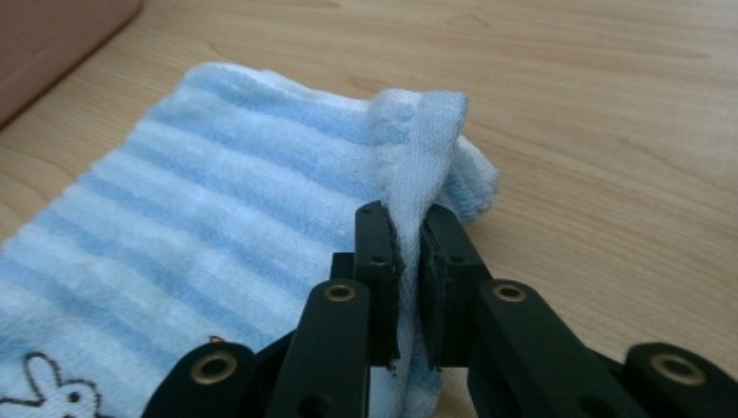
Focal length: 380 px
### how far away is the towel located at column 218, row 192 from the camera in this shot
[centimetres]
13.2 centimetres.

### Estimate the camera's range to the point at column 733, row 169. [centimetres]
12.7 centimetres.

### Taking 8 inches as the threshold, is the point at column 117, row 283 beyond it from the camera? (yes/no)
No.

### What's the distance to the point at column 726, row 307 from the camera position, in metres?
0.106 metres.

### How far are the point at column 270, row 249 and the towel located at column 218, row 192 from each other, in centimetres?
4.0 centimetres.

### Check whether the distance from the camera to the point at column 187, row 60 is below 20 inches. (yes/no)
Yes.

